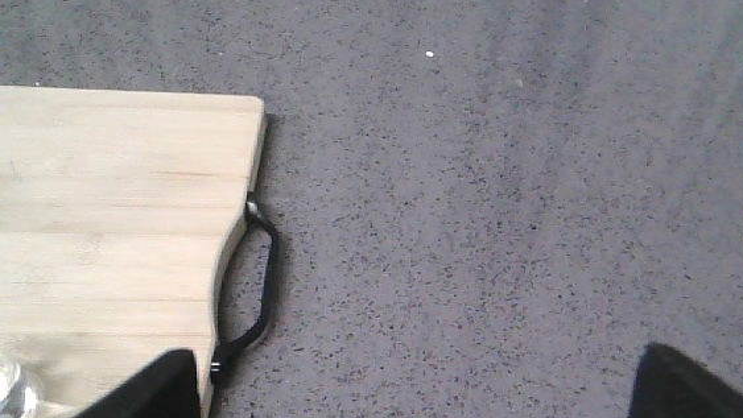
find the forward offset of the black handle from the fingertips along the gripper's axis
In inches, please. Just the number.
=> 6.2
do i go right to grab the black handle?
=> no
